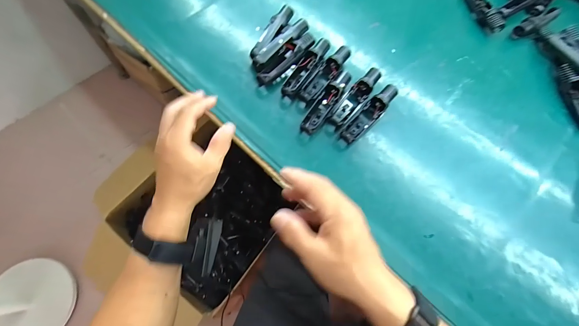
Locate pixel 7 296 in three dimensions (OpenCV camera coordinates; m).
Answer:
(-0.921, 0.435, 0.874)

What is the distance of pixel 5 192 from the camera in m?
1.164

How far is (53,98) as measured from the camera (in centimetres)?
124.1

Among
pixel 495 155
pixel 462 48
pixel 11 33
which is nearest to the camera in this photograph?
pixel 495 155

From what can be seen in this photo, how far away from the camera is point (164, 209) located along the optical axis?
30.2 cm

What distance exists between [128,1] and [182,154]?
3.279ft

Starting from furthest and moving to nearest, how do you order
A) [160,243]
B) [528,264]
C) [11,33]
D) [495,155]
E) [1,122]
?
[1,122] > [11,33] > [495,155] > [528,264] > [160,243]

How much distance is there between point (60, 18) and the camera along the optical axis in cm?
106.0

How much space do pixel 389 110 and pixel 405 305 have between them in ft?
0.976

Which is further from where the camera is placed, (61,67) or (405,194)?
(61,67)

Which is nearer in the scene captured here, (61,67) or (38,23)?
(38,23)

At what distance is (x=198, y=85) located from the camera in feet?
1.402

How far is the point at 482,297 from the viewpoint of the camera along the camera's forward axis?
34.1 centimetres

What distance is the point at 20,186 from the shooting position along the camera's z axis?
3.932 ft

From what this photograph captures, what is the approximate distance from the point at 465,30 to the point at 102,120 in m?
1.523

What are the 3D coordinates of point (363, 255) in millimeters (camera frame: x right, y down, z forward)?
(70, 87, 253)

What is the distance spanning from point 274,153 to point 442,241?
0.264 m

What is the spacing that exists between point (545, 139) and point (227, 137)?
501mm

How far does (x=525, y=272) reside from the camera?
351mm

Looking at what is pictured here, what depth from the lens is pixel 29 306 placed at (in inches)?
35.75

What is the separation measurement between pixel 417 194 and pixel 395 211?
0.130ft

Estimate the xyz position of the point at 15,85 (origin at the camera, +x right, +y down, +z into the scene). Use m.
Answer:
(-1.154, -0.326, 1.128)
